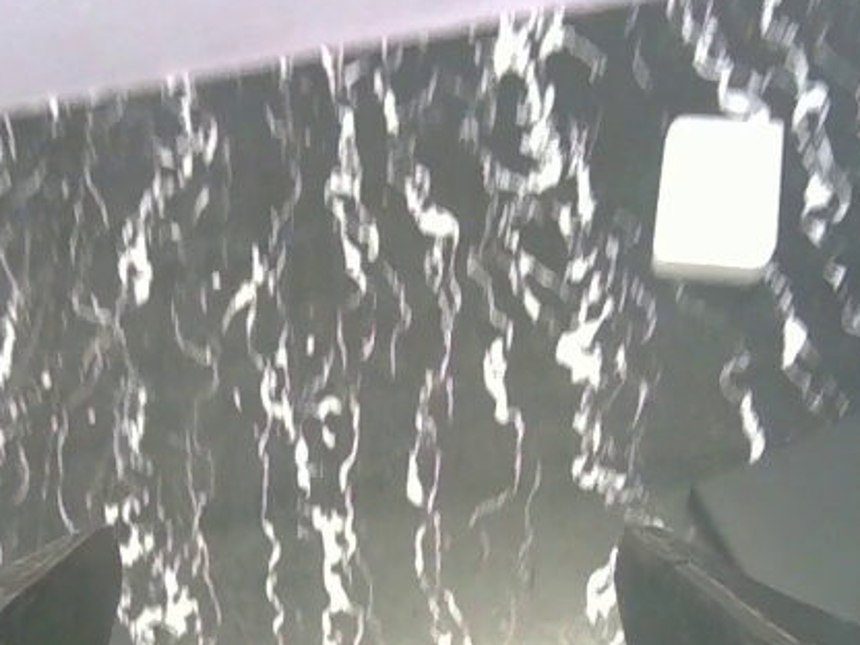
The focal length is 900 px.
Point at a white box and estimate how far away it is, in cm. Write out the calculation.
Pixel: (718, 197)
Endpoints: (657, 193), (778, 204)
Span in the image = √((778 - 657)² + (204 - 193)²) = 121 px
True span ≈ 7.3 cm
Depth = focal length · true span / span in the image = 900 · 7.3 / 121 = 54.3 cm
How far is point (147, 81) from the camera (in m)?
0.717
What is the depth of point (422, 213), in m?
0.619
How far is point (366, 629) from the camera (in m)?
0.513
